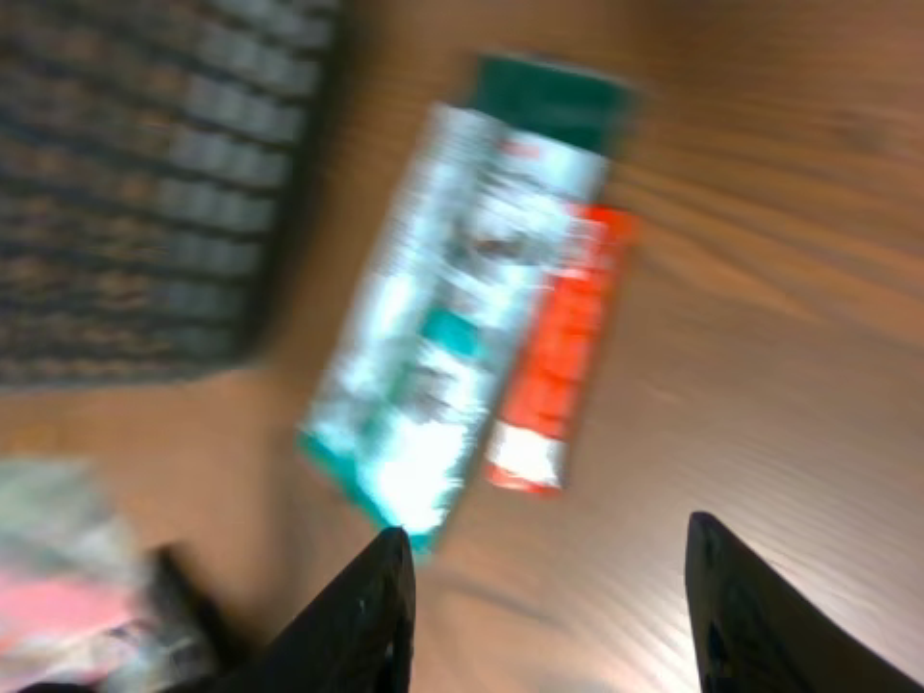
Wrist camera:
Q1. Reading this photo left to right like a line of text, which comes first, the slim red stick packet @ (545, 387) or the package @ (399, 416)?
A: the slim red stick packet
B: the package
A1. B

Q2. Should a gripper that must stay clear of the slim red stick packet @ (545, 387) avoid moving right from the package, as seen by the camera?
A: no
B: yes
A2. B

